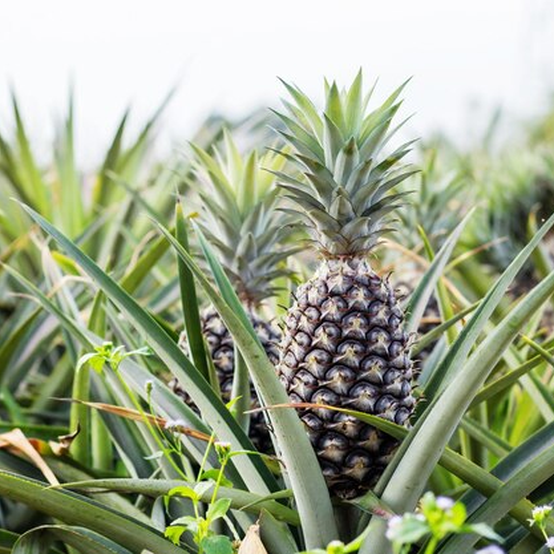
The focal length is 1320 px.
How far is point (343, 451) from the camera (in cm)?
95.8
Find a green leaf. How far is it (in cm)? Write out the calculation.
Location: (174, 359)
Endpoints: (28, 207), (275, 486)
Apparent size = sqrt((275 - 28)^2 + (486 - 207)^2) = 373 px
Actual size ≈ 27.2 cm
Distance = focal length * actual size / apparent size = 1320 * 27.2 / 373 = 96.3 cm
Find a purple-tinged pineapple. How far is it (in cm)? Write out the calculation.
Location: (344, 284)
Endpoints: (332, 85), (352, 496)
Apparent size = sqrt((352 - 332)^2 + (496 - 85)^2) = 411 px
Actual size ≈ 29.9 cm
Distance = focal length * actual size / apparent size = 1320 * 29.9 / 411 = 96.0 cm
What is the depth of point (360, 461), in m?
0.96
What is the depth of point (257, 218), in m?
1.09
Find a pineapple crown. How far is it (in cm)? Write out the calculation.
Location: (343, 166)
Endpoints: (334, 83), (352, 255)
Apparent size = sqrt((352 - 334)^2 + (255 - 83)^2) = 173 px
Actual size ≈ 12.7 cm
Distance = focal length * actual size / apparent size = 1320 * 12.7 / 173 = 96.9 cm
